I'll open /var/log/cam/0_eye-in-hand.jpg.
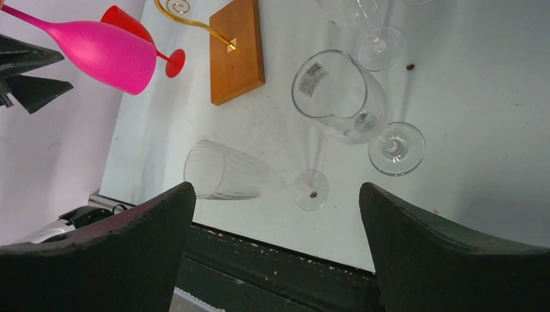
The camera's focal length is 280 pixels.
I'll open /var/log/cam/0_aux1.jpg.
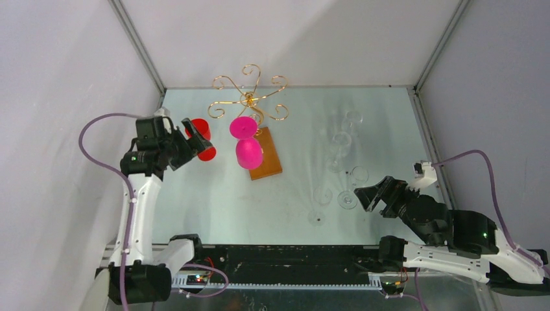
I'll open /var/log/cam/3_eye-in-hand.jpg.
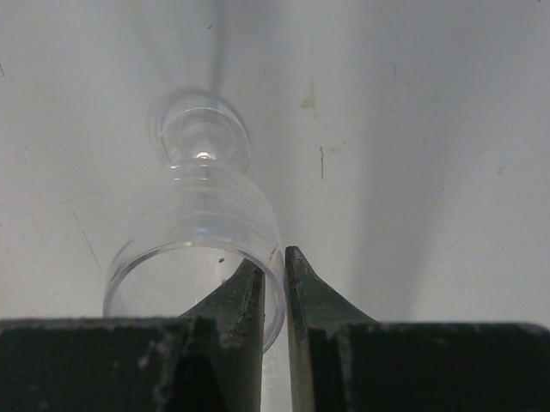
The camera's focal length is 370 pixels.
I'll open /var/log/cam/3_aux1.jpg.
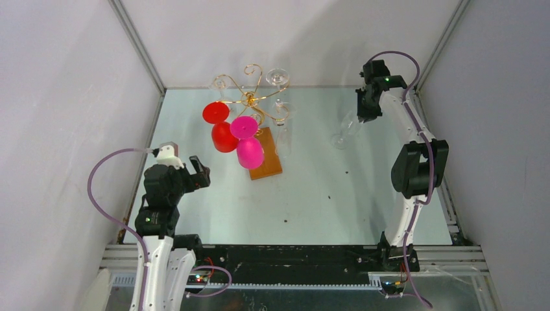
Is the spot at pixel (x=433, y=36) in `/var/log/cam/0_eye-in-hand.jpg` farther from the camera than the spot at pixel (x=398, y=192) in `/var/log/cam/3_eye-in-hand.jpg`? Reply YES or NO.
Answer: YES
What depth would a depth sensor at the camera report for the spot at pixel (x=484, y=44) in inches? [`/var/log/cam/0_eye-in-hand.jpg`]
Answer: 12.7 in
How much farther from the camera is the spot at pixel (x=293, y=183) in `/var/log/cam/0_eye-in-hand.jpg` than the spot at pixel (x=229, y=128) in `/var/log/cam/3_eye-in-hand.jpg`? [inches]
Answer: 6.1 in
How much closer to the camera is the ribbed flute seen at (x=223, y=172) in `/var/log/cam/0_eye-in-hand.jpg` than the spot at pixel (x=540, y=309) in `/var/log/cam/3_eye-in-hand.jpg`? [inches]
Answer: 4.2 in
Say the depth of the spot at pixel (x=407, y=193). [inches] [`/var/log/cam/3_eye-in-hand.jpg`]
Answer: 11.7 in
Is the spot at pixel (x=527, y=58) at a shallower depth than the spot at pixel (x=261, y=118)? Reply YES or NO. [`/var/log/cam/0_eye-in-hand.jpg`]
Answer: YES
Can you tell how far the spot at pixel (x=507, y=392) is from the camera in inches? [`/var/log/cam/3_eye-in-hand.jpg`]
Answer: 1.2 in
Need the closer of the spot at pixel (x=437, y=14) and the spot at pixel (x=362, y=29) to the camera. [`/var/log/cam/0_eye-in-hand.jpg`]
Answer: the spot at pixel (x=437, y=14)
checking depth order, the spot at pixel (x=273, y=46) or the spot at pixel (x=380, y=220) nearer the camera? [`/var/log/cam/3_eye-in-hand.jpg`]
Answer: the spot at pixel (x=273, y=46)
